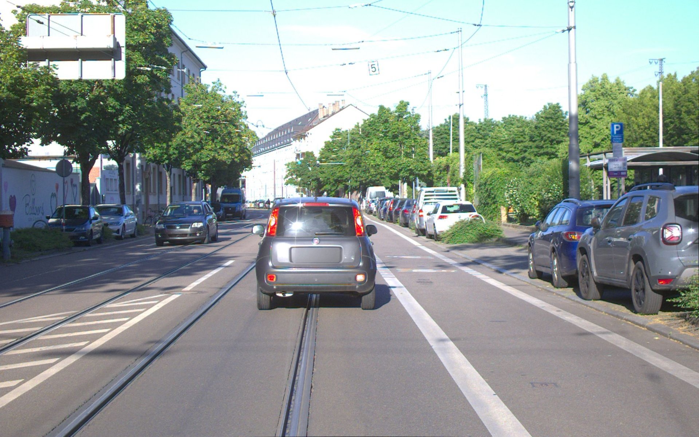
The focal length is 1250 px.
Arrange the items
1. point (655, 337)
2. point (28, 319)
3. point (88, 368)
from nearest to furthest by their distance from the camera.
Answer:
1. point (88, 368)
2. point (655, 337)
3. point (28, 319)

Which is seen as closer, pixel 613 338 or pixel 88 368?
pixel 88 368

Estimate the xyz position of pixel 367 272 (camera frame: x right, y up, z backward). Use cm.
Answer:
(26, -74, -1598)

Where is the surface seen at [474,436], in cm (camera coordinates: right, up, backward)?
(82, -143, -805)

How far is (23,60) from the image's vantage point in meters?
34.3

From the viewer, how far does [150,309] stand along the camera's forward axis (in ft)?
55.6

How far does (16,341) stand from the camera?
13.4 meters

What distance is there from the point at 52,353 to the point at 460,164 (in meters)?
66.7

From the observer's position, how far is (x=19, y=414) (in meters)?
8.78

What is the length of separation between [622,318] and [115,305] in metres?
7.06

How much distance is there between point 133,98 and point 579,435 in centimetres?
4281

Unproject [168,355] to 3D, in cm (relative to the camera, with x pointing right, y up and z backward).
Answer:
(-178, -139, -1239)

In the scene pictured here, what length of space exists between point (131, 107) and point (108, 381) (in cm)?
3979

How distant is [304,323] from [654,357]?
4551 mm

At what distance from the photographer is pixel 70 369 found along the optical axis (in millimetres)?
11187

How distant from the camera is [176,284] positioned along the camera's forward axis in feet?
71.6

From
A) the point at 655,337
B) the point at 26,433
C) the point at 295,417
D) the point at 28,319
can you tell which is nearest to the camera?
the point at 26,433

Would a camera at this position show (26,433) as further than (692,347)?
No

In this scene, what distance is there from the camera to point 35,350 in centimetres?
1258

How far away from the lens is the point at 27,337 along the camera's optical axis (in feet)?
45.3

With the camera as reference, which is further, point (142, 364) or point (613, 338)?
point (613, 338)

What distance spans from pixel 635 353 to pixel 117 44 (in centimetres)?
2823

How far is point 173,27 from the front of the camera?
5064cm
